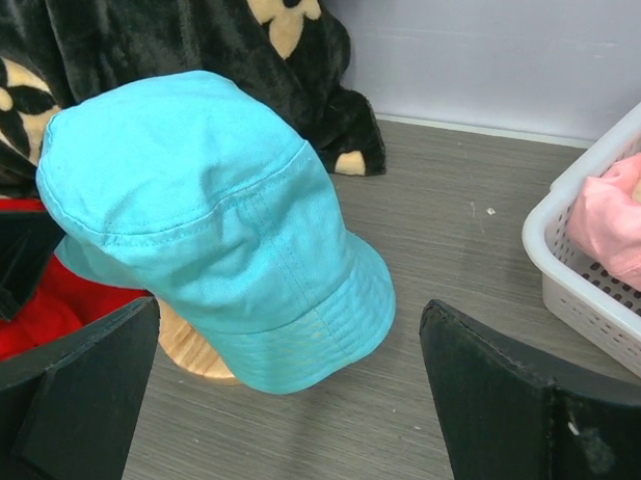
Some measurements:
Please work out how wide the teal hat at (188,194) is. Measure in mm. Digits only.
114
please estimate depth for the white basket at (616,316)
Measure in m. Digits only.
0.268
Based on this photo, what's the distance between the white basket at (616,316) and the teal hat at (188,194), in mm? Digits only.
259
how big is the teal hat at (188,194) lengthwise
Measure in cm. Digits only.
23.9
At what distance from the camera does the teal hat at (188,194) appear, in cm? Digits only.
21.3
